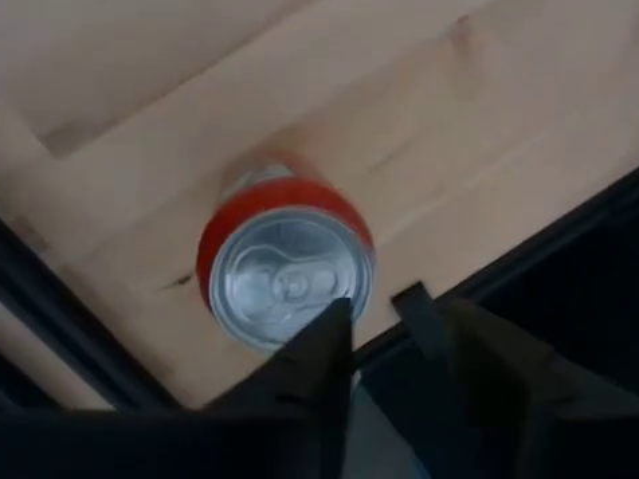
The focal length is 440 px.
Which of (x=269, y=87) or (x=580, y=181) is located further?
(x=580, y=181)

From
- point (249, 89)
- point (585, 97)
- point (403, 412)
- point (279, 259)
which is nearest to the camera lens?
point (279, 259)

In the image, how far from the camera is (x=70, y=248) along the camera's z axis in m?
0.257

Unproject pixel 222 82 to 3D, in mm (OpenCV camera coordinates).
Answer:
(-52, -85, 240)

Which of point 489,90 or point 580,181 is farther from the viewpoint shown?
point 580,181

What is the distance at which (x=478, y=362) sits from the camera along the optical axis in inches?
3.11

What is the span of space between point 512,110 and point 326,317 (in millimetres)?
234

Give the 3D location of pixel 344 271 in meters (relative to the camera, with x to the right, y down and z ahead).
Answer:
(0.009, 0.011, 0.148)

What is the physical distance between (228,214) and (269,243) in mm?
17

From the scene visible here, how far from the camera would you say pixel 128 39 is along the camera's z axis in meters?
0.227

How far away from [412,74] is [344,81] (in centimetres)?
4.1

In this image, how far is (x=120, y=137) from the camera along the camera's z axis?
242 millimetres

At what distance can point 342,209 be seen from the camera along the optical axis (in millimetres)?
147

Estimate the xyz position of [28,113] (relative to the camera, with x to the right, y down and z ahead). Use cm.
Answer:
(-14.7, -6.4, 23.2)

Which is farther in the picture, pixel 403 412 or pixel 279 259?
pixel 403 412

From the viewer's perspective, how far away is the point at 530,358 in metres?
0.069

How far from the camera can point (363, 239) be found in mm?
148

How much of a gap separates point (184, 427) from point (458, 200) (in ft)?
0.884

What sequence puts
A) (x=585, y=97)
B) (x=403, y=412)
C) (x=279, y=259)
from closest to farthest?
(x=279, y=259) < (x=585, y=97) < (x=403, y=412)

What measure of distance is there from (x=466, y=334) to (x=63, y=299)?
244 mm

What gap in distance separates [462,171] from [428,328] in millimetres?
110

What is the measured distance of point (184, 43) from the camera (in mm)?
231

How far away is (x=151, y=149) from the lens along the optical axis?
0.246 m
